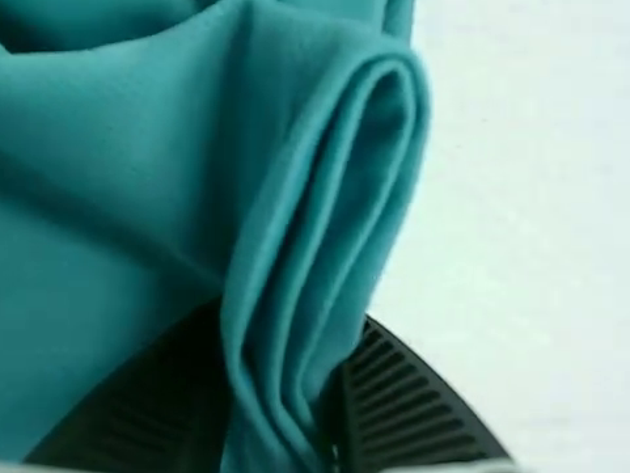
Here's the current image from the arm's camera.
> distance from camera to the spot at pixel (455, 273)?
approx. 0.149m
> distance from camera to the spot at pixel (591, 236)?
approx. 0.157m
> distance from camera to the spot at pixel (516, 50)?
approx. 0.147m
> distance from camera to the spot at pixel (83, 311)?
approx. 0.127m
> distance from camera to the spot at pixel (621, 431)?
approx. 0.165m
